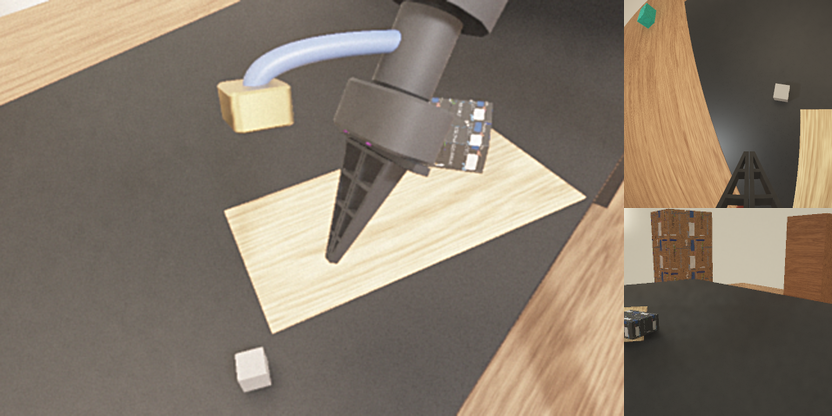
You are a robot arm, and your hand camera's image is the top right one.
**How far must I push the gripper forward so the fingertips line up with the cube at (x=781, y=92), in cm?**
About 16 cm.

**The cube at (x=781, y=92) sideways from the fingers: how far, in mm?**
Right 62 mm.

